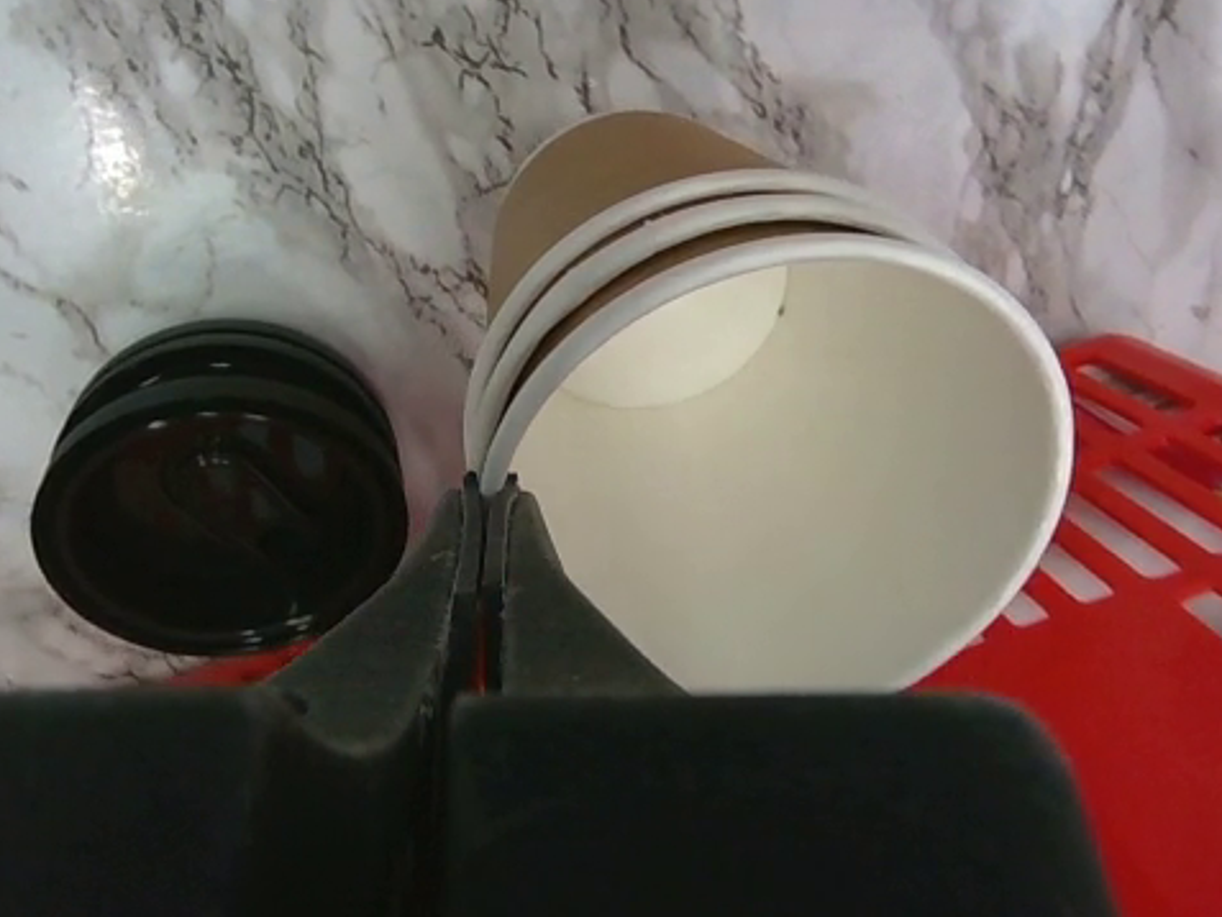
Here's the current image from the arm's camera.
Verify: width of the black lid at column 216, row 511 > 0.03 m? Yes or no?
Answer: yes
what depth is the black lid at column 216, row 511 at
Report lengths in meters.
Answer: 0.271 m
